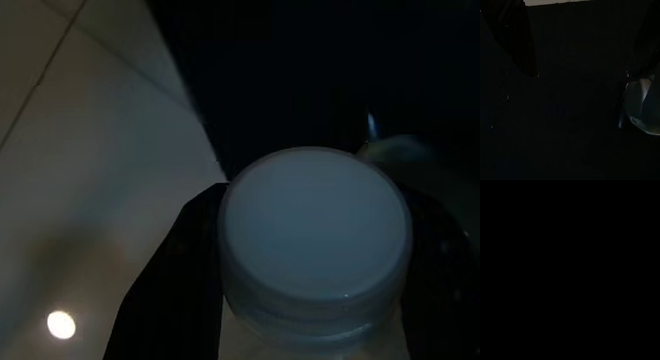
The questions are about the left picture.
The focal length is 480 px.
### Tell me if the point at (234,269) is beyond 5 cm from the camera.
yes

### camera to the white cap near (315,239) distance pls
Answer in cm. Number only.
8.4

### Tell me the distance between the camera and the point at (251,202). Answer in cm. Number only.
9.1

### Need depth of the point at (263,331) from the camera. Answer in cm. Number only.
8.7

### How much distance lies between the white cap near (315,239) and the point at (263,331), point to point in cm? Number only.
1.9

